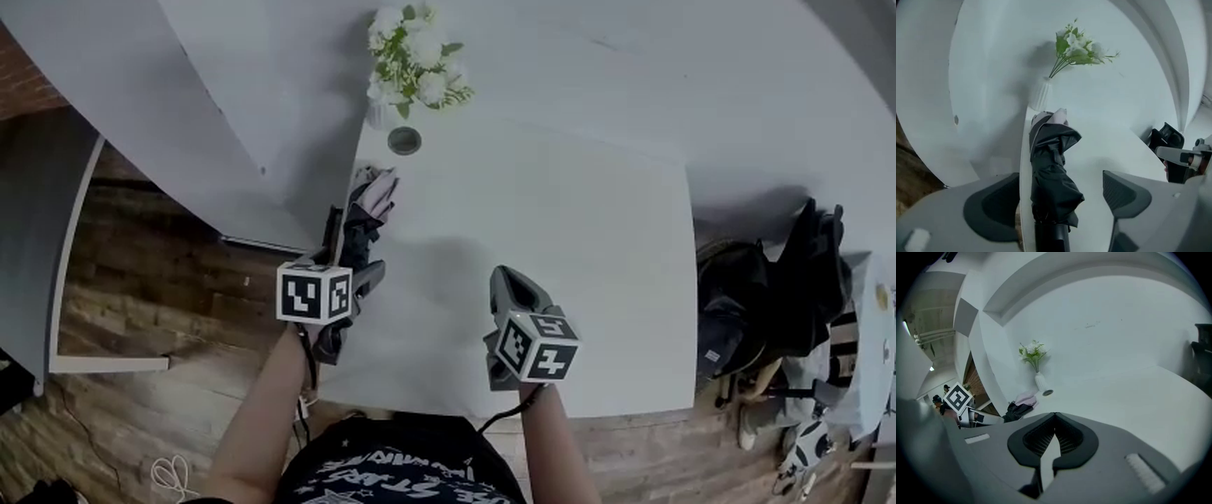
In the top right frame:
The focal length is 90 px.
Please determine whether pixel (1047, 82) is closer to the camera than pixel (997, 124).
yes
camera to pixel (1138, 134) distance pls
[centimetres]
72.8 centimeters
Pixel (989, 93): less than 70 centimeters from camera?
yes
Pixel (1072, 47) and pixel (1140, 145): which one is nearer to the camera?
pixel (1072, 47)
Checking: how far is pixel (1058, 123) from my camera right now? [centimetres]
14.8 centimeters
